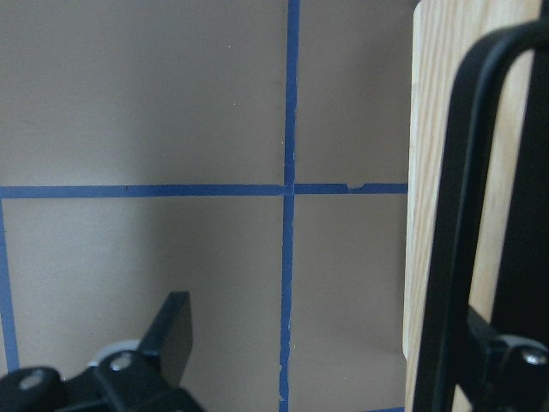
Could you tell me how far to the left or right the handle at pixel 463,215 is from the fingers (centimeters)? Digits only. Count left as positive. -3.7
